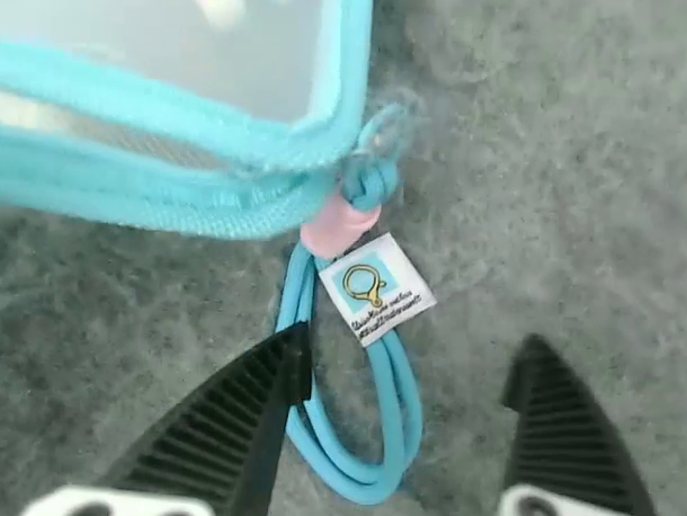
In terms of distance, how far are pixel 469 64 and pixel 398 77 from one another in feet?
0.091

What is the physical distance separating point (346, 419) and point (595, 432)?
3.46 inches

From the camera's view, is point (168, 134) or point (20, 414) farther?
point (20, 414)

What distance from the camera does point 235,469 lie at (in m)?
0.083

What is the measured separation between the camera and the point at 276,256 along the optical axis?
0.174 m

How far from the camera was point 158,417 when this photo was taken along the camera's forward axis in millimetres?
163

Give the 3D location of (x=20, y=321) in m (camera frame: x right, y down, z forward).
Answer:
(-0.104, 0.021, 0.166)

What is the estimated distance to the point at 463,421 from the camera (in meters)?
0.167

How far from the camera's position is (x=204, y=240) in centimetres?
17.4

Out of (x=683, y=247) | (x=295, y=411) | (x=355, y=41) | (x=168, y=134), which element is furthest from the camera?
(x=683, y=247)

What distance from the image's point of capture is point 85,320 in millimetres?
167

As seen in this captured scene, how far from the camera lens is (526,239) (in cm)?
18.0

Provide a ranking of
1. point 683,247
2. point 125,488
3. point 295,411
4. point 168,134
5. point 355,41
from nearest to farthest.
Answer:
point 125,488
point 168,134
point 355,41
point 295,411
point 683,247

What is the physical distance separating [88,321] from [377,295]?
0.095 m

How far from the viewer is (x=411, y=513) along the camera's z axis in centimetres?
16.1

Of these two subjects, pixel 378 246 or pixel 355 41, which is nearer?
pixel 355 41

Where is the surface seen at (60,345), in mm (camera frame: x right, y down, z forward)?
(-91, 28, 166)

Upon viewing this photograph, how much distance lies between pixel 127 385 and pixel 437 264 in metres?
0.110

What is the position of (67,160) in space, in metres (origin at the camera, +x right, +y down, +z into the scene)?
(-0.058, -0.020, 0.108)

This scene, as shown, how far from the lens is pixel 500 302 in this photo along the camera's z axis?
0.175 meters

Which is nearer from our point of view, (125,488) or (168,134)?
(125,488)

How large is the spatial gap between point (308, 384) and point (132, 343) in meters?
0.077

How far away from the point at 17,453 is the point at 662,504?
20.9 cm
